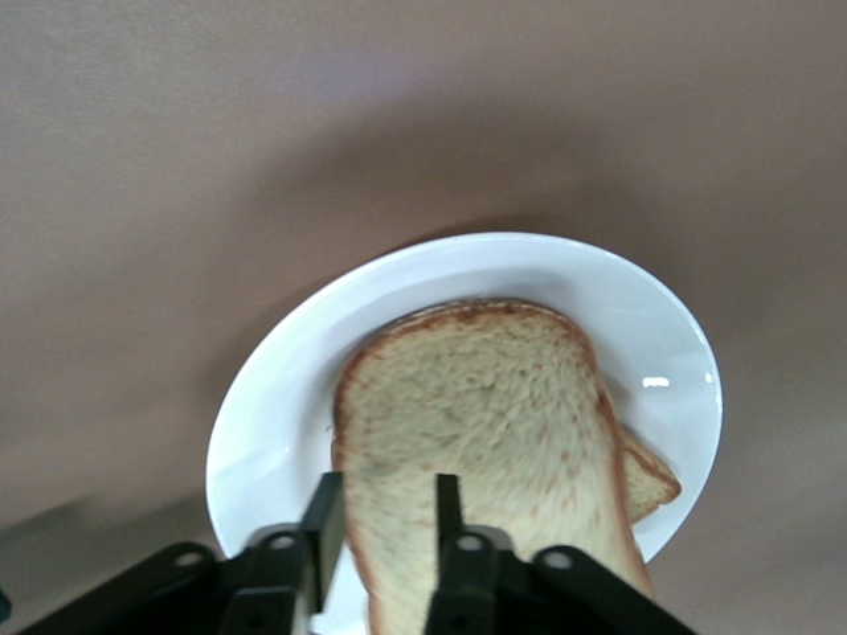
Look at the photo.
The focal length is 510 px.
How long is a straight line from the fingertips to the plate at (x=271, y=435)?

6.8 cm.

